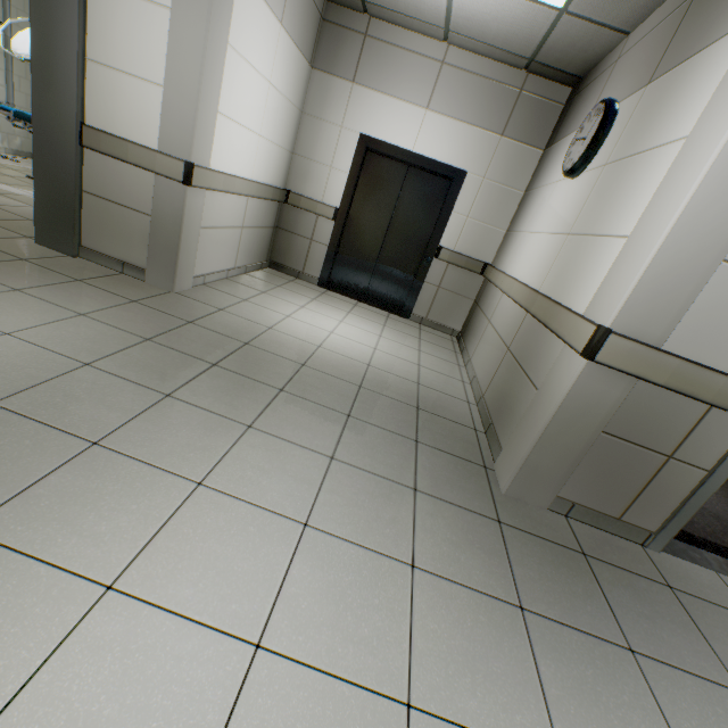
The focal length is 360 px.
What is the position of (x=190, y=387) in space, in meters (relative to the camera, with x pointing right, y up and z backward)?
(-1.06, -0.14, -2.22)

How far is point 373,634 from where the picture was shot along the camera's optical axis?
50.4 inches

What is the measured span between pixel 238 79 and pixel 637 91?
321cm

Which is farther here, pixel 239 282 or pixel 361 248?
pixel 361 248

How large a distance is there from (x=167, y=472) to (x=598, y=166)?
11.4 ft

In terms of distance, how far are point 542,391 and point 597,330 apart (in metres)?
0.53

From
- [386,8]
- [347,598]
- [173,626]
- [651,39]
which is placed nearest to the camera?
[173,626]

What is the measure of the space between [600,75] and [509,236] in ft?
5.52

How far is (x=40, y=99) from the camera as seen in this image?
9.78ft

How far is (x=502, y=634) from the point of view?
1.44m

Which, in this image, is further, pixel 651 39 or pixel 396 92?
pixel 396 92

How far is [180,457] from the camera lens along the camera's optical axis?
1.70m

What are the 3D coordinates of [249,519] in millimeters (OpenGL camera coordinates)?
(-480, -652, -1529)

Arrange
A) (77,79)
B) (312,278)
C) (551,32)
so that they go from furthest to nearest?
(312,278) > (551,32) > (77,79)

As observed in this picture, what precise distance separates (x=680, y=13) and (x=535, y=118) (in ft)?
7.33

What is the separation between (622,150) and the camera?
8.03 feet

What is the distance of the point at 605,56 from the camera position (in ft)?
11.5

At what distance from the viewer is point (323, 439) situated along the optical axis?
2.19 m

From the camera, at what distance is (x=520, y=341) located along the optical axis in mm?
2980

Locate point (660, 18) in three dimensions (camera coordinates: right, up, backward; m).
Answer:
(2.14, 2.50, -2.63)

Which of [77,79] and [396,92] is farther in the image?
[396,92]

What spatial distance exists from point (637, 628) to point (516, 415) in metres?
1.23

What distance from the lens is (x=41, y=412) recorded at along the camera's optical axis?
1674 mm
